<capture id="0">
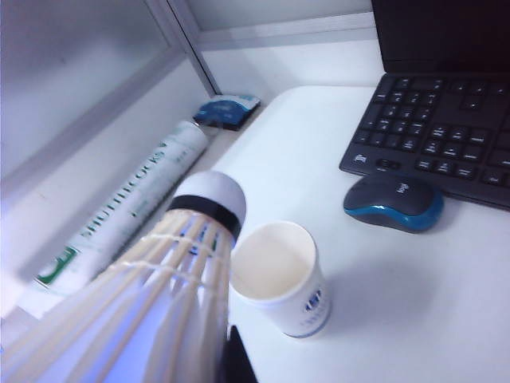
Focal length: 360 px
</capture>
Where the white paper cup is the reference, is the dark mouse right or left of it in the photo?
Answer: Right.
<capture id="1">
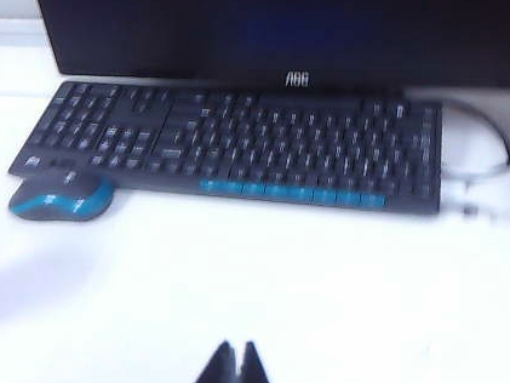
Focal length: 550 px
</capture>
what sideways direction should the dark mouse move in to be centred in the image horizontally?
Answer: Right.
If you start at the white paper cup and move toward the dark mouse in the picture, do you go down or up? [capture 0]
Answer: Up.
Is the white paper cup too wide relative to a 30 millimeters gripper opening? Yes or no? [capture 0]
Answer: Yes.
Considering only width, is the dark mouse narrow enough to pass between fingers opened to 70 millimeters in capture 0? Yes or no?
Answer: Yes.
